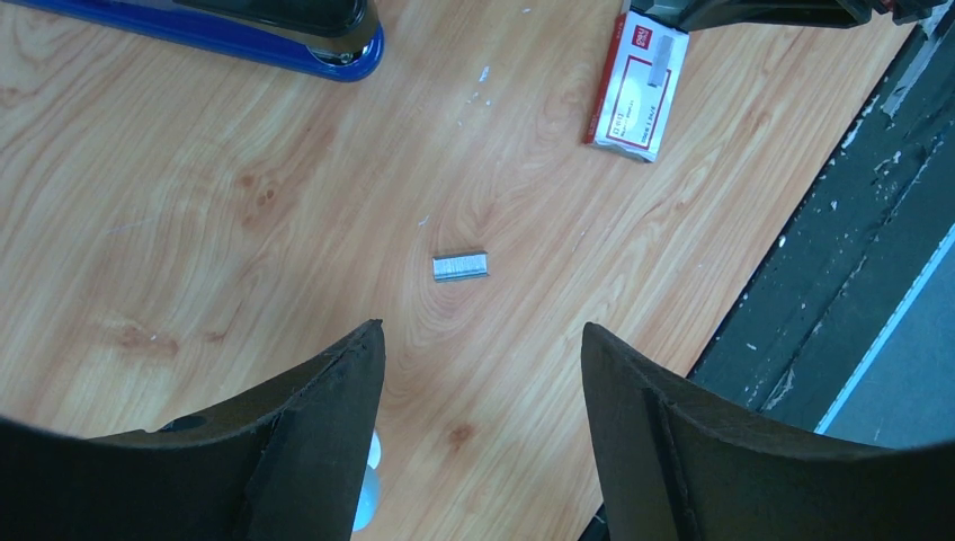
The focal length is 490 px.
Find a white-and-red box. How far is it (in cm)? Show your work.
Pixel: (648, 45)
Edges: (604, 71), (675, 91)
Span in pixels = sqrt((675 - 604)^2 + (91 - 71)^2) = 74 px
Physical span: about 4.1 cm
Depth = focal length * physical span / span in pixels = 490 * 4.1 / 74 = 27.1 cm
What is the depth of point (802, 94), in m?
0.293
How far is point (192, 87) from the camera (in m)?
0.213
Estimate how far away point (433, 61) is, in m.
0.236
